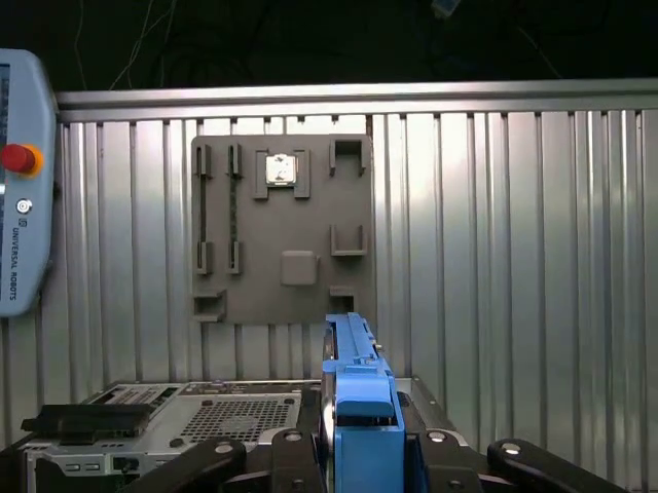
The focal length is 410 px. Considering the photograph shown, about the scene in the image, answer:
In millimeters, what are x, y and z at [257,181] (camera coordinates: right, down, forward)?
(-81, -80, 460)

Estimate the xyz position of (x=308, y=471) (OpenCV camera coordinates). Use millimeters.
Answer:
(-5, 50, 92)

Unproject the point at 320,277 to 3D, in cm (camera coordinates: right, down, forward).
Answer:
(-1.0, 3.0, 47.1)

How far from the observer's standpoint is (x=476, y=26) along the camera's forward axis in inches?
51.23

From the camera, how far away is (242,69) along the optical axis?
130.7 cm

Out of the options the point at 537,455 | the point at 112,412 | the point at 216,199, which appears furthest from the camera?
the point at 216,199

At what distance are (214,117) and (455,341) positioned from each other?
0.388 metres

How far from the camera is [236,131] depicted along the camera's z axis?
481mm

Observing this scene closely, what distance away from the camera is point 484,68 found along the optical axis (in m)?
1.306

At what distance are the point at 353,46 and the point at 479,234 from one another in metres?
1.050

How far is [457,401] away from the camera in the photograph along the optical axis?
0.478 m

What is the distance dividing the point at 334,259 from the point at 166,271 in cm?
20.0

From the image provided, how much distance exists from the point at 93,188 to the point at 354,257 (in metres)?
0.318

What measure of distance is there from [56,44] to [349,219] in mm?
1420

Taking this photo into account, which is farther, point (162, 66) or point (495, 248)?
point (162, 66)

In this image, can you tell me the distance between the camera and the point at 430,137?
18.77 inches

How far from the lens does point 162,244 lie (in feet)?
1.568

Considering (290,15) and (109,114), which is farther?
(290,15)

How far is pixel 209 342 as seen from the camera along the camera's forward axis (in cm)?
47.9

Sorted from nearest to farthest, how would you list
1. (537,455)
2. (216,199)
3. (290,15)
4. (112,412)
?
(537,455), (112,412), (216,199), (290,15)

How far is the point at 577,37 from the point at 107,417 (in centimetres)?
162.0

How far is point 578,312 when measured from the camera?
0.477 metres

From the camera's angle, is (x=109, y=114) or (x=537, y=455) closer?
(x=537, y=455)
